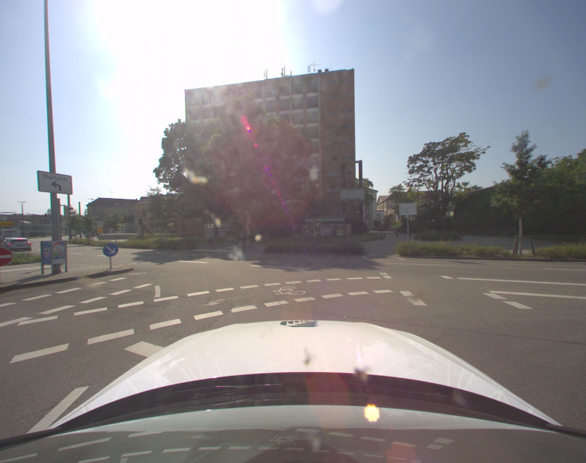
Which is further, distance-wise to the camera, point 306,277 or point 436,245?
point 436,245

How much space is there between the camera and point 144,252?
2106 cm

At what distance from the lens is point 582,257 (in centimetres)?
1155

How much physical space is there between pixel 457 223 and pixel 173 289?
38669mm

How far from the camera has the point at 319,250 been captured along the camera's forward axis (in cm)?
1664

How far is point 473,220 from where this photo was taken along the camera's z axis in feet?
99.0

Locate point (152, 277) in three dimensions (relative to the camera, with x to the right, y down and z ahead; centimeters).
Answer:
(-503, 164, 822)

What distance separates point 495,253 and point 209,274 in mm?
15715

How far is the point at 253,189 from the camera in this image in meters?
35.3

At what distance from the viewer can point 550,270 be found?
8666 mm

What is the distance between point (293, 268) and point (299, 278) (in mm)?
2330

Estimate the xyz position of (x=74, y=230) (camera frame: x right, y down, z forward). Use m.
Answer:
(-43.76, -0.10, 46.39)

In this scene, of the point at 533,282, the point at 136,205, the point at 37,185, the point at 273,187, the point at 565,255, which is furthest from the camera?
the point at 136,205

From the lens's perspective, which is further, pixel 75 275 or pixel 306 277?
pixel 75 275

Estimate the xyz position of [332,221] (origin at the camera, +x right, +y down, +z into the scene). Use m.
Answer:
(4.73, -1.20, 27.12)

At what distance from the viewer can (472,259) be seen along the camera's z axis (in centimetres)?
1223

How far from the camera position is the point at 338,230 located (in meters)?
26.1

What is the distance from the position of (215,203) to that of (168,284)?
21966mm

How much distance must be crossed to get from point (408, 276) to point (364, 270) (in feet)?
5.96

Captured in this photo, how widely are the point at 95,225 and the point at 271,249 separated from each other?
108ft

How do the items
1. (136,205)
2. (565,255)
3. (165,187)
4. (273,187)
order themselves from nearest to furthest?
(565,255)
(273,187)
(165,187)
(136,205)

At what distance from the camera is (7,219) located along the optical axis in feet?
52.7

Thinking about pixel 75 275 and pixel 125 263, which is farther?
pixel 125 263
